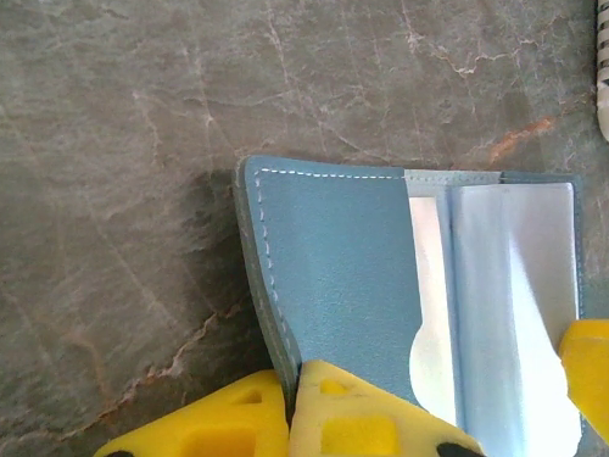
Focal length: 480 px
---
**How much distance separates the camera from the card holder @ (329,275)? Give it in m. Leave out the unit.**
0.10

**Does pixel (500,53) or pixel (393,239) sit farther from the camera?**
pixel (500,53)

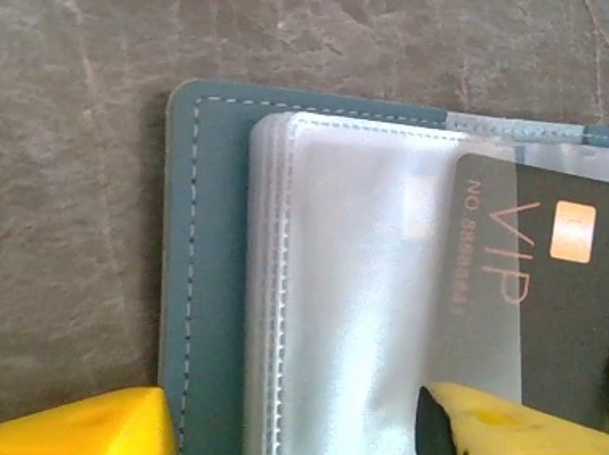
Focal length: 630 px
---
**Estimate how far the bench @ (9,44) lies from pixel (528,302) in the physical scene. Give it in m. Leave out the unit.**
0.10

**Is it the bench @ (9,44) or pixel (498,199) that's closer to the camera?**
bench @ (9,44)

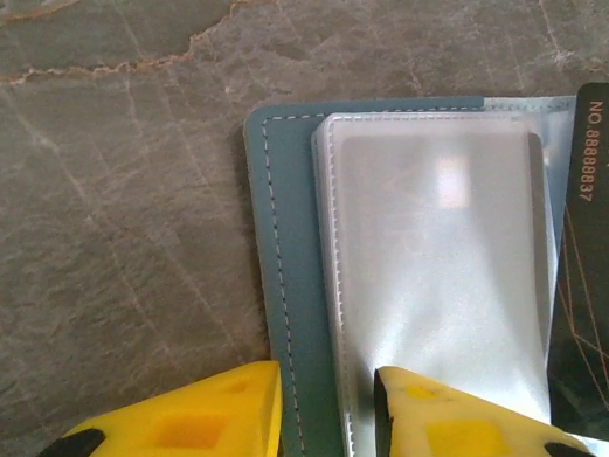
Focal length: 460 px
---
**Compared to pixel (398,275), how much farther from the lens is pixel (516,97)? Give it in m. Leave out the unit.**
0.03

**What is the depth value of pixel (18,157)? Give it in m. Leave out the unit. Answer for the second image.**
0.08

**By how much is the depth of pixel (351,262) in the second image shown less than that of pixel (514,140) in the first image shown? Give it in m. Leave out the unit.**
0.07

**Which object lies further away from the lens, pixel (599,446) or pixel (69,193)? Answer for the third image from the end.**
pixel (599,446)

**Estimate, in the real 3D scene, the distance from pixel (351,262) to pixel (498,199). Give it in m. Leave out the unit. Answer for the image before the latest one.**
0.03

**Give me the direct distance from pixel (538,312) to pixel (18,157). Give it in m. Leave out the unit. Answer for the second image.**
0.10

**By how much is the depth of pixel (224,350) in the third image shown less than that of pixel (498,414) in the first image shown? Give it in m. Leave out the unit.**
0.05

